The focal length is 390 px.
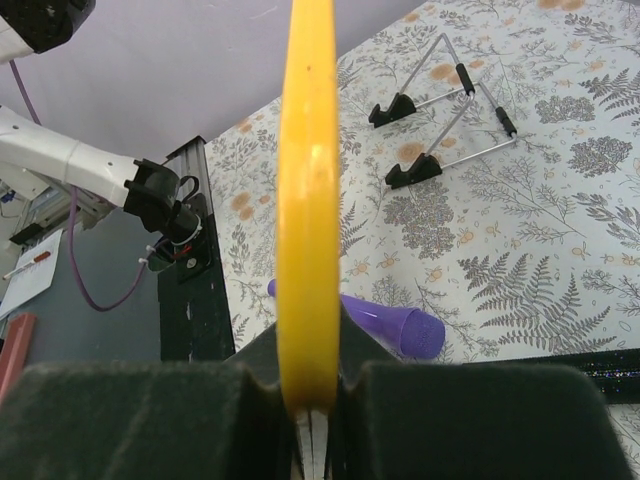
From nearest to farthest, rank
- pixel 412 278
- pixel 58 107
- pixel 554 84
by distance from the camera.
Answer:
1. pixel 412 278
2. pixel 554 84
3. pixel 58 107

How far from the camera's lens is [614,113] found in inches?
18.07

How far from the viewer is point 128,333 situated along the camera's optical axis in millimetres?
632

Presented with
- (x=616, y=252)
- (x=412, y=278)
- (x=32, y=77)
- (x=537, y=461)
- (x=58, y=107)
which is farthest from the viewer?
(x=58, y=107)

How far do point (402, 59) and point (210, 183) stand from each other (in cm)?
43.3

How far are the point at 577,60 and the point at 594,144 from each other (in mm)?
164

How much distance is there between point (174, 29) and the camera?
0.746m

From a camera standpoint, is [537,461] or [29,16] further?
[29,16]

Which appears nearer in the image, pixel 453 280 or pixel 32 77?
pixel 453 280

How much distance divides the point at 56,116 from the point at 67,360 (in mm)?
486

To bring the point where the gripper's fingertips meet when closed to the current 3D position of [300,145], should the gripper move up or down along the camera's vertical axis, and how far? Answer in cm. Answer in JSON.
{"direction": "up", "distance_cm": 3.4}

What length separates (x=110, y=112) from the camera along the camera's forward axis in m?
0.813

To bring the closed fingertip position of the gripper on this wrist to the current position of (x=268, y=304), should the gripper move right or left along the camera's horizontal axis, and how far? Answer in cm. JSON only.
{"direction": "left", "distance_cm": 6.9}

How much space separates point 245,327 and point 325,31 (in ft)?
1.610

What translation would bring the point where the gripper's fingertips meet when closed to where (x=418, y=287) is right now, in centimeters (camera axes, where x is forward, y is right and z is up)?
(29.7, 11.3, -3.0)

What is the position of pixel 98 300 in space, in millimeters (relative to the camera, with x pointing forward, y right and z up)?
(724, -412, -104)

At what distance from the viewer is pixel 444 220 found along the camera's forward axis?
481 mm

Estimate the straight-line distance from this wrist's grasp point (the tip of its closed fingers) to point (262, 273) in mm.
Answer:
428

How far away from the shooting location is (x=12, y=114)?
0.525m

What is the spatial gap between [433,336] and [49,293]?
2.670ft

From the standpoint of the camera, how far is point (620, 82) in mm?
480

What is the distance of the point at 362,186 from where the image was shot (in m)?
0.580

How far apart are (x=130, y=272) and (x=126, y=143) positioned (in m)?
0.321

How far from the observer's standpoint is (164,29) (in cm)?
74.1

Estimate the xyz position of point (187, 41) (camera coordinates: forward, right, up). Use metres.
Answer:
(0.765, -0.261, 0.399)

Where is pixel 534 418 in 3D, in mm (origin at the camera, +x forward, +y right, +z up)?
(32, 17, -14)

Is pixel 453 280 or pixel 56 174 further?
pixel 56 174
